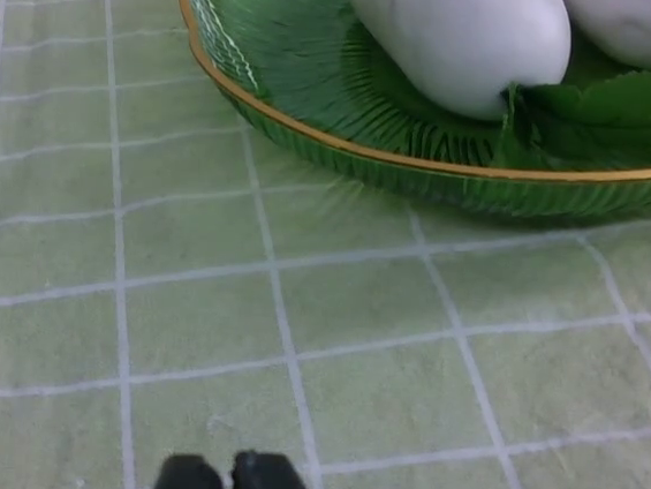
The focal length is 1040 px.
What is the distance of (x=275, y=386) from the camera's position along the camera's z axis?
0.289m

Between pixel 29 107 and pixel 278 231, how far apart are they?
0.125 m

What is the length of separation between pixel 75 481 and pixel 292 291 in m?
0.091

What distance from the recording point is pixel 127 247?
1.094 ft

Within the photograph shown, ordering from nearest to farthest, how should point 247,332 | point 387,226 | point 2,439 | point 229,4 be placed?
point 2,439 < point 247,332 < point 387,226 < point 229,4

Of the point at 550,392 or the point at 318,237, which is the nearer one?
the point at 550,392

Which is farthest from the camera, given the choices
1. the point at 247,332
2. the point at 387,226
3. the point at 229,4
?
the point at 229,4

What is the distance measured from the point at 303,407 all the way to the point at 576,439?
70mm

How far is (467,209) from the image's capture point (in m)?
0.331

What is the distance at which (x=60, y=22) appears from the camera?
45.0 cm

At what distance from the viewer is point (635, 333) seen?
1.003 ft

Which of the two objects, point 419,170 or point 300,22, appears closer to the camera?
point 419,170

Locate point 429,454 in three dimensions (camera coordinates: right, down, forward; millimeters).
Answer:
(26, 54, 272)

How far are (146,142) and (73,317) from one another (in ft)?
0.305

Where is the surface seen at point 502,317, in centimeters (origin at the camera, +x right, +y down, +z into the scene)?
(5.1, 2.1, 30.9)

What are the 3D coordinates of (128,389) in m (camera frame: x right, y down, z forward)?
(-0.055, 0.041, 0.287)

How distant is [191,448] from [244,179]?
11.8cm

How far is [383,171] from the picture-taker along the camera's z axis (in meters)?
0.317

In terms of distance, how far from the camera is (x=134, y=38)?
43.9 cm

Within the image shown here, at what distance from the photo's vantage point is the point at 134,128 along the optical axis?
387 millimetres

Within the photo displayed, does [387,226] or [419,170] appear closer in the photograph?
[419,170]

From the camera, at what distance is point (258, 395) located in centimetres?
28.5
